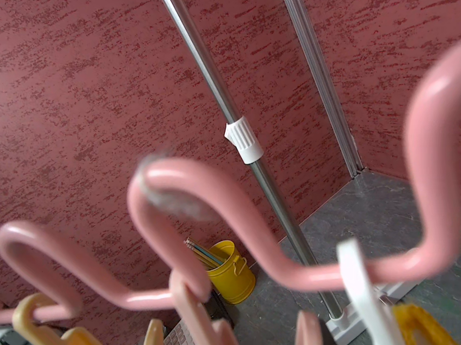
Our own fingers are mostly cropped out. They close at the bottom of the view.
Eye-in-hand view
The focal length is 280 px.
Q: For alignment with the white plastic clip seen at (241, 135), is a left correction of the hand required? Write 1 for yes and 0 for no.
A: 1
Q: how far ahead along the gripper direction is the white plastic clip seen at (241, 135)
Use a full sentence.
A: The fingertips would come level with the white plastic clip seen at (241, 135) after a forward move of 9.9 in.
